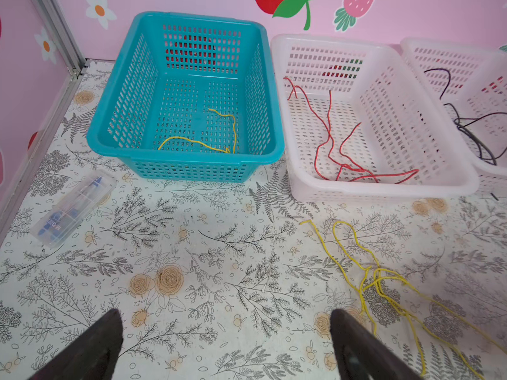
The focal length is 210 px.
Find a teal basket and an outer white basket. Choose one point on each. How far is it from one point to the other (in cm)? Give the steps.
Teal basket: at (193, 63), depth ≈ 49.5 cm
Outer white basket: at (479, 74), depth ≈ 50.7 cm
Difference in the image plane ≈ 67.6 cm
Depth difference = 50.7 - 49.5 = 1.2 cm
Total distance = √(difference in the image plane² + depth difference²) = √(67.6² + 1.2²) = 67.6 cm
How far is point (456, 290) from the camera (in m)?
0.328
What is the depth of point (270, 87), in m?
0.351
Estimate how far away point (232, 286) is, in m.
0.306
